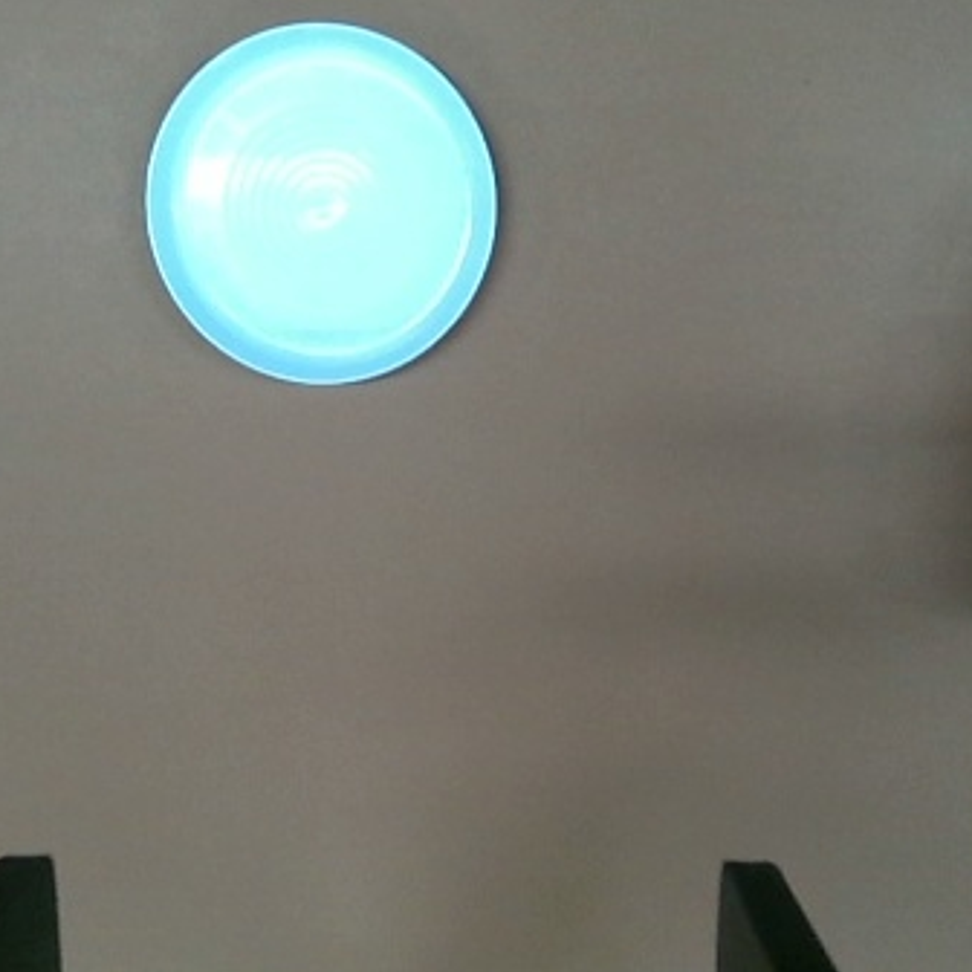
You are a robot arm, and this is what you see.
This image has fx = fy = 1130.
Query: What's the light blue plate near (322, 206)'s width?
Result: 18.5 cm.
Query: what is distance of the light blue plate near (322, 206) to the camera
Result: 60.0 cm.
